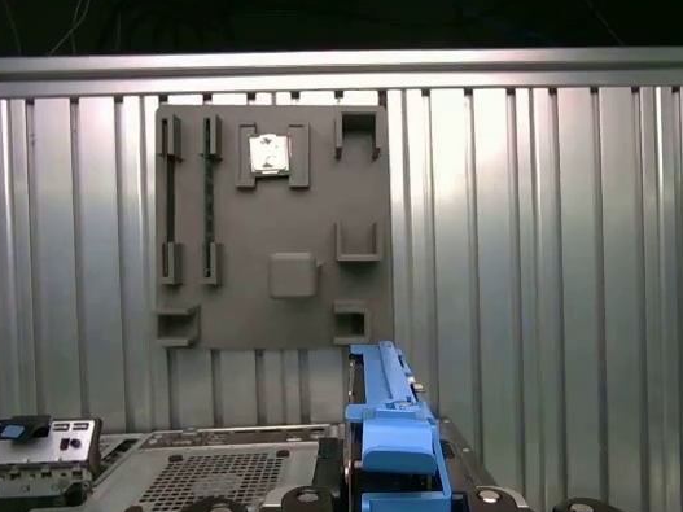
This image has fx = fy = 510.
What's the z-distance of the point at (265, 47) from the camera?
Roughly 1.315 m.
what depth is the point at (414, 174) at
Roughly 0.472 m.
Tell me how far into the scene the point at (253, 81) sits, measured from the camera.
Roughly 0.471 m.
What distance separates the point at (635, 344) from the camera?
Roughly 0.472 m.
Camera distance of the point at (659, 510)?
Roughly 0.470 m.
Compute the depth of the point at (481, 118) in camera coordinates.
Roughly 0.473 m.
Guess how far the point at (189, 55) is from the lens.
Roughly 0.472 m.
